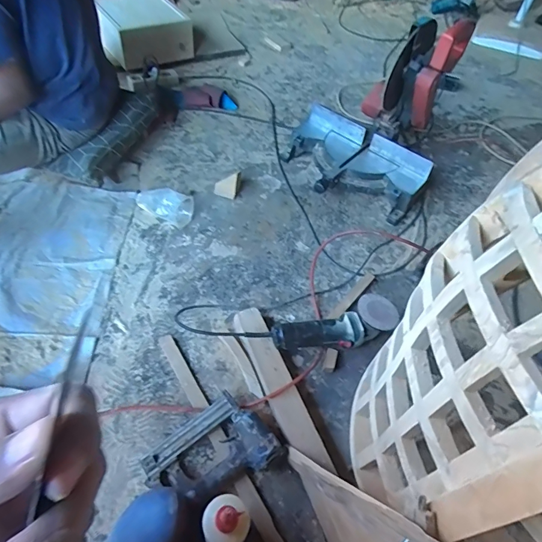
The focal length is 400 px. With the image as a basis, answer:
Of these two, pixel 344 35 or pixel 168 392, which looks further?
pixel 344 35

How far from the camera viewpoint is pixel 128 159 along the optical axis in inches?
46.52

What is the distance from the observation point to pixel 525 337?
355mm

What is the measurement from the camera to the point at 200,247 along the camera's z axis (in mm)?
1062

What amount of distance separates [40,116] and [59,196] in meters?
0.227

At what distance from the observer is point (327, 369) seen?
0.884 meters

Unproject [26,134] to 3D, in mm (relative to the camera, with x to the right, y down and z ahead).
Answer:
(-579, -322, 943)

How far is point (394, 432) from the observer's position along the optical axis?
1.794ft

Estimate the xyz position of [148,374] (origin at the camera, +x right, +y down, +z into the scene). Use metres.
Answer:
(-0.259, 0.219, 0.844)

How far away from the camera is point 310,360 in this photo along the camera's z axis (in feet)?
2.972

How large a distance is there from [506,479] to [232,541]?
38.3 cm

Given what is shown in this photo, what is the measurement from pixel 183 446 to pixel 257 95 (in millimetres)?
1302

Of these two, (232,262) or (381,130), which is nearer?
(232,262)

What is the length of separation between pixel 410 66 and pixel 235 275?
772mm

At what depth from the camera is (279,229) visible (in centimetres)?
113.3

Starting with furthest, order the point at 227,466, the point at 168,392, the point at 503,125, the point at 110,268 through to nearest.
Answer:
the point at 503,125 > the point at 110,268 > the point at 168,392 > the point at 227,466

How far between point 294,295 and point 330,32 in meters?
1.502

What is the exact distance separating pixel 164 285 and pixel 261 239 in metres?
0.295

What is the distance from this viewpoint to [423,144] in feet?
4.688

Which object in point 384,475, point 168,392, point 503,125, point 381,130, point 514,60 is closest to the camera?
point 384,475

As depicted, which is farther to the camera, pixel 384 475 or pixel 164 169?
pixel 164 169

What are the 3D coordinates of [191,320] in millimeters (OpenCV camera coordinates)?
(-186, 116, 929)

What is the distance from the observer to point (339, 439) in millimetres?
803
